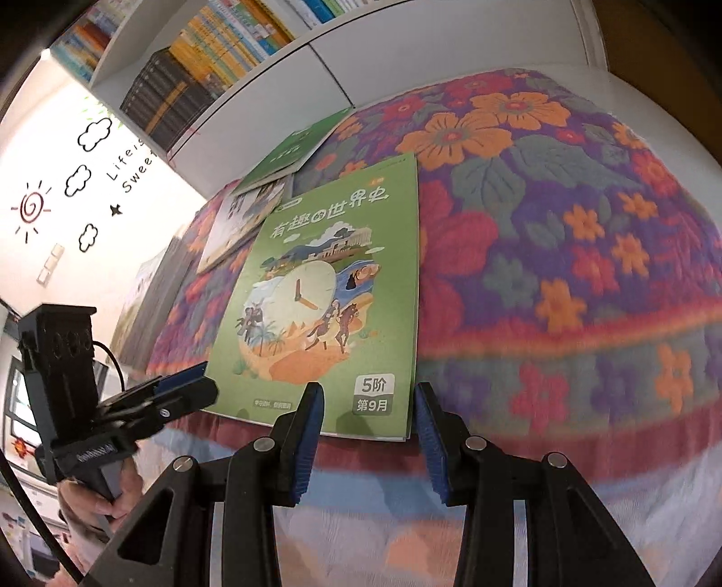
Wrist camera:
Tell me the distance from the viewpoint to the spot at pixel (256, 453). 7.2 centimeters
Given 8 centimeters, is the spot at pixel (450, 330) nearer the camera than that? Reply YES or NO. NO
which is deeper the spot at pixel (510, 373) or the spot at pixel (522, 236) the spot at pixel (522, 236)
